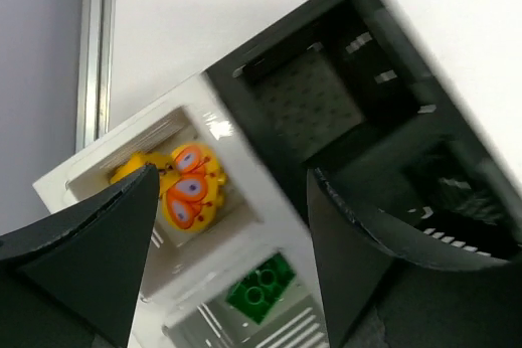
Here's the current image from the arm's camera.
**Question:** From the gripper's fingertips, is the black bin at pixel <309, 99> at most 27 cm away in a straight line? Write 1 for yes and 0 for no.
**Answer:** 1

**Question:** If a person carried the white bin at pixel <62, 179> to the black bin at pixel <309, 99>, would they be moving it farther from the camera or closer to the camera?
**Answer:** Farther.

**Question:** which way does the black bin at pixel <309, 99> need to move to get to the white bin at pixel <62, 179>? left or right?
**Answer:** Left.

